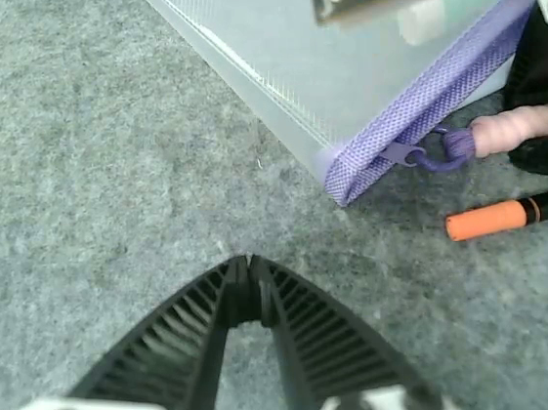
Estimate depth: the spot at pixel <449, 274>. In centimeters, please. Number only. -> 17.2
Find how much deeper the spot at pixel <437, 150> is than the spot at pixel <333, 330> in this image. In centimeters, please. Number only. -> 8.2
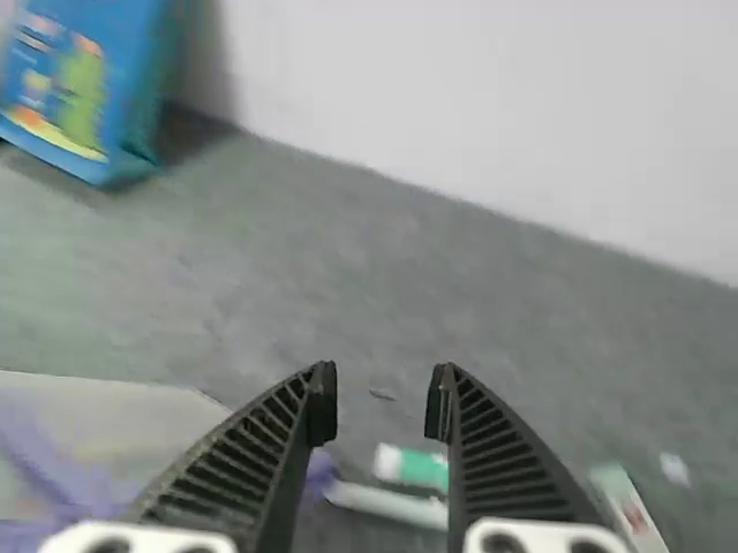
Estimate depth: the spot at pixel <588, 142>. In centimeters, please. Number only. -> 42.6
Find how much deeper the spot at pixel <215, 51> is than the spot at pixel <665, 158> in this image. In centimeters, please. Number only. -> 13.4
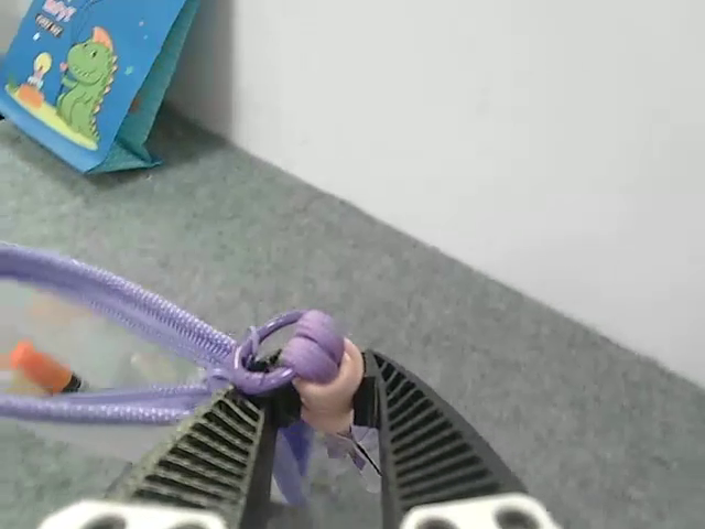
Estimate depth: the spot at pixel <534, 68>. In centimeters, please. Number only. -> 38.0
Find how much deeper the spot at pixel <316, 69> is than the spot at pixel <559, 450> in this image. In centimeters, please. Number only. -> 13.5
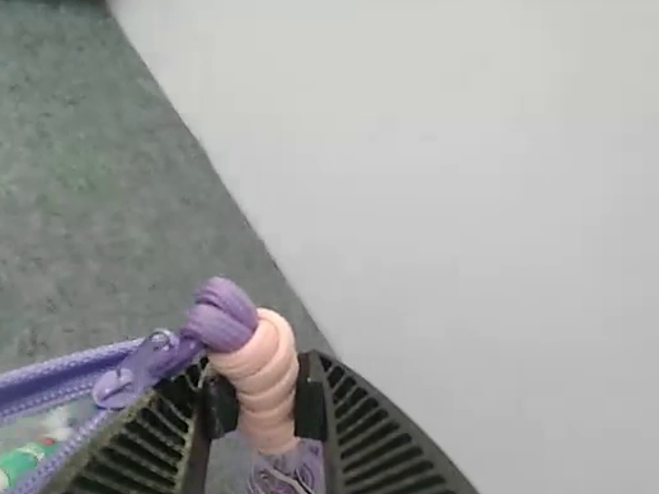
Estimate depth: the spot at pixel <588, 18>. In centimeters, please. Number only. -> 37.3
